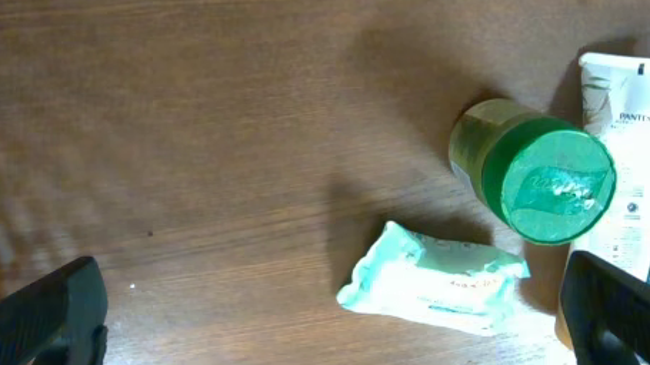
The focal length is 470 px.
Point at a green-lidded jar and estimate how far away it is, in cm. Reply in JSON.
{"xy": [533, 166], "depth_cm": 23.9}
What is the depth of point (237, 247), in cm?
32.2
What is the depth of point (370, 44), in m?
0.30
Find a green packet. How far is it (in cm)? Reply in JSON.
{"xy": [436, 281], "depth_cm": 30.0}
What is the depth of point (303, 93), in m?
0.30
